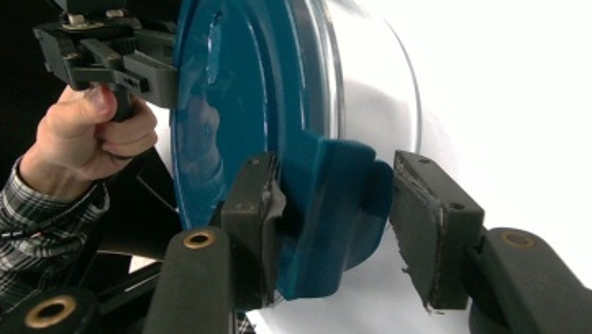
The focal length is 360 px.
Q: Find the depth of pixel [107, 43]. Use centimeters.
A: Close to 24.2 centimeters.
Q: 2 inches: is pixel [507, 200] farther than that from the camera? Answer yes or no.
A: yes
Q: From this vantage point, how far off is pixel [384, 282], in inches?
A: Estimated at 6.5 inches.
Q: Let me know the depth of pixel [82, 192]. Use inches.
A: Its depth is about 12.9 inches.
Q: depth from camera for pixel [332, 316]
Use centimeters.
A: 17.8 centimeters or so.
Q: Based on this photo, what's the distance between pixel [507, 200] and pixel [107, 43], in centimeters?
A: That's roughly 25.5 centimeters.
